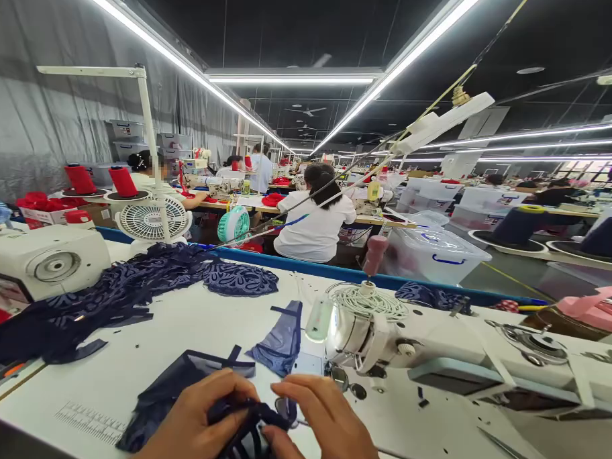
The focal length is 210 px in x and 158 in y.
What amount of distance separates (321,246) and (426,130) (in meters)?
0.87

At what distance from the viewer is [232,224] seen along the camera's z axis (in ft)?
3.74

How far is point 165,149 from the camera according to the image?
314.3 cm

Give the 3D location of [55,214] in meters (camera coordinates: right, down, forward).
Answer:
(-0.851, -0.066, 0.541)

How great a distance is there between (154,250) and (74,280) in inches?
9.20

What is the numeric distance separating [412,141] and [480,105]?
130 millimetres

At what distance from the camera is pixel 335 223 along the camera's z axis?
123.8 centimetres

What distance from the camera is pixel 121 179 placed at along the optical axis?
465 mm

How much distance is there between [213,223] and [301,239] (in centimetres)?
144.9

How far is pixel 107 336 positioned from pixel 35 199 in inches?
28.28

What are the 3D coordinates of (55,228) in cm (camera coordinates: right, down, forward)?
(-58.6, -0.2, 37.5)

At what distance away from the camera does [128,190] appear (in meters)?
0.50

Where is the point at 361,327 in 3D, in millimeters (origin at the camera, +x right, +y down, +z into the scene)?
(64, 159, 291)

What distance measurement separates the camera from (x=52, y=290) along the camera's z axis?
339 mm

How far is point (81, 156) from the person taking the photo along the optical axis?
1.94m

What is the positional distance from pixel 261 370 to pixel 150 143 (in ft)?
2.29

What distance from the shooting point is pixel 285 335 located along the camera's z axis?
0.46 meters

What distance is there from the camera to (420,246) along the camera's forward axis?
164.0cm
